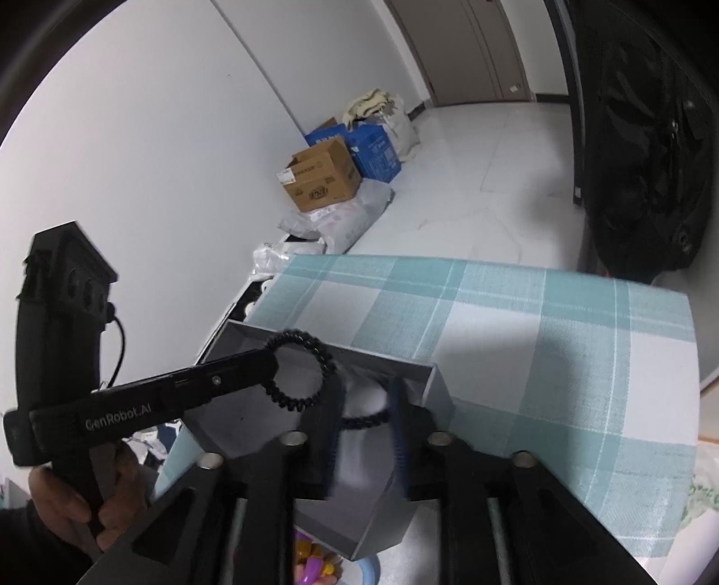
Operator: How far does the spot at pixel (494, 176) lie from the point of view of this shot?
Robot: 101.6 cm.
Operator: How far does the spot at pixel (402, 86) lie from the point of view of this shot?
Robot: 173.2 cm.
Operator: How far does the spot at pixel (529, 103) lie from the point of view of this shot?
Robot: 146.5 cm.
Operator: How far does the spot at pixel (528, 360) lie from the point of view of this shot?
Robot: 15.6 cm.
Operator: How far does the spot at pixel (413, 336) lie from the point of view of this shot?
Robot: 21.0 cm.
